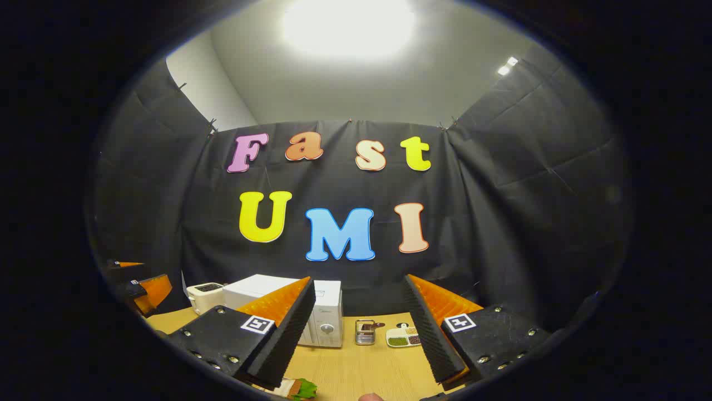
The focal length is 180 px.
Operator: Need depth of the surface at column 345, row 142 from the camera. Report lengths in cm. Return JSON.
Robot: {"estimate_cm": 105.4}
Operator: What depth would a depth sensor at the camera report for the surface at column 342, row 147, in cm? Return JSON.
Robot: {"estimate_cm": 103.6}
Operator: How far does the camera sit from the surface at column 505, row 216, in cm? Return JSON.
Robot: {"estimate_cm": 68.1}
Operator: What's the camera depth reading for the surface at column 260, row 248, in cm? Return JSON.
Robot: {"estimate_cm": 81.6}
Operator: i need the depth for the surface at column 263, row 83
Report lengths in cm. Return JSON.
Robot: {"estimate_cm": 154.2}
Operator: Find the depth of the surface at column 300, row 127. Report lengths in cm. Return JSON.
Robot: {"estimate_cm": 106.3}
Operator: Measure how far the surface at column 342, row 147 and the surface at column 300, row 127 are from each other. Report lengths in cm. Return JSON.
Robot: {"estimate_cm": 36.0}
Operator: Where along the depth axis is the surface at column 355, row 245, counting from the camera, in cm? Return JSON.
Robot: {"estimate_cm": 87.3}
